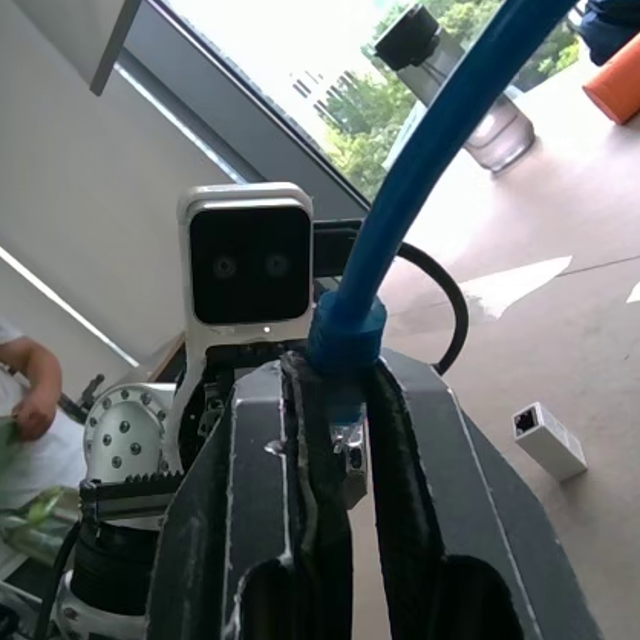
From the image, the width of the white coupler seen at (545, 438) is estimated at 21 mm.
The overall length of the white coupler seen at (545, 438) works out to 39 mm.
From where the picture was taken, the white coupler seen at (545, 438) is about 290 mm away.
